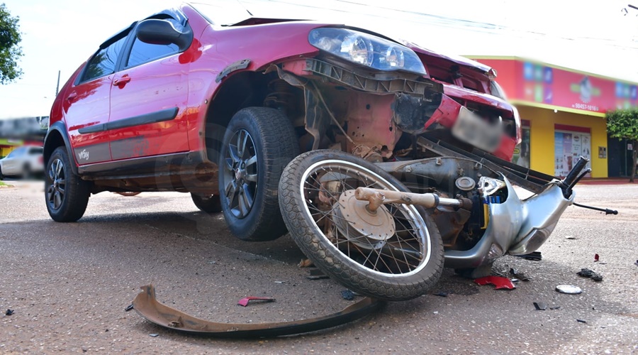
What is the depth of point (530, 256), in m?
3.244
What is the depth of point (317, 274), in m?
2.896
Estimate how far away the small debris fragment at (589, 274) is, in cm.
305.0
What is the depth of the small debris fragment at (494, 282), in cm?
283.8
